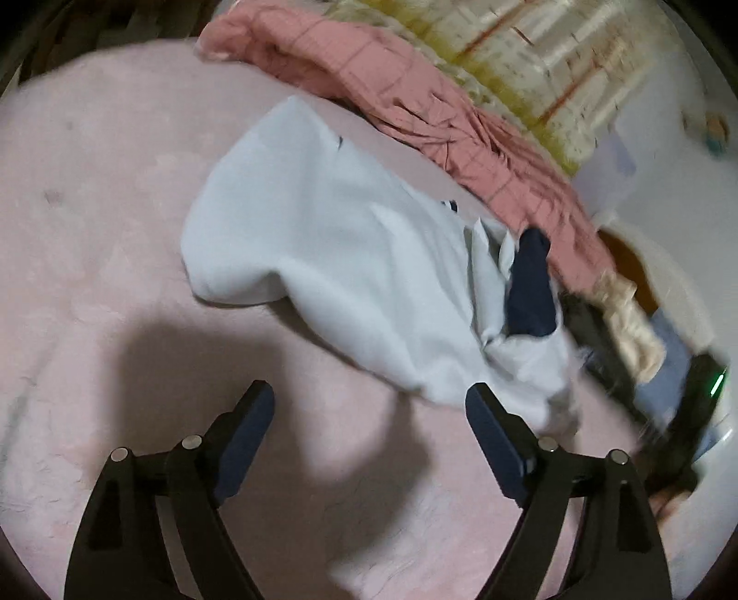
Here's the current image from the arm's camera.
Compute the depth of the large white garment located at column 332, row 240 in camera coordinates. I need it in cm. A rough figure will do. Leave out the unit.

14

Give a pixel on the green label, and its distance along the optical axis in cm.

not in view

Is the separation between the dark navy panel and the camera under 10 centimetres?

nope

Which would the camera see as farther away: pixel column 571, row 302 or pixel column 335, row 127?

pixel column 571, row 302

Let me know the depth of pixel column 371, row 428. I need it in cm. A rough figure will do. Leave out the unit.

13

